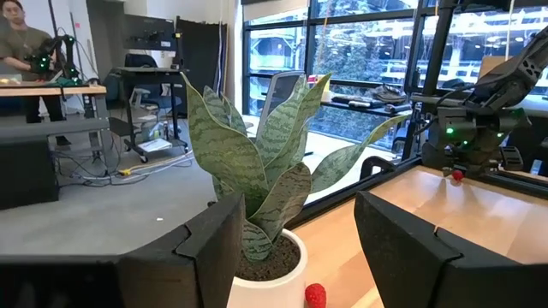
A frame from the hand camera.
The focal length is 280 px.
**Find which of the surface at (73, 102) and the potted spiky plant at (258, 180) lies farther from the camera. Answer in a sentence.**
Between the surface at (73, 102) and the potted spiky plant at (258, 180), the greater distance from the camera belongs to the surface at (73, 102).

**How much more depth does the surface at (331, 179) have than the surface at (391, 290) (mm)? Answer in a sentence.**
The depth offset of the surface at (331, 179) relative to the surface at (391, 290) is 146 mm.

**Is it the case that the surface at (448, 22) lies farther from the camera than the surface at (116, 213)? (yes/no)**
No

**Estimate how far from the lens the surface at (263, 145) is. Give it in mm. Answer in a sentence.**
The z-distance from the camera to the surface at (263, 145) is 259 mm.

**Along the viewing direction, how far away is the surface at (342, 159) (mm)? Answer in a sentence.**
Along the camera's viewing axis, the surface at (342, 159) is 227 mm out.

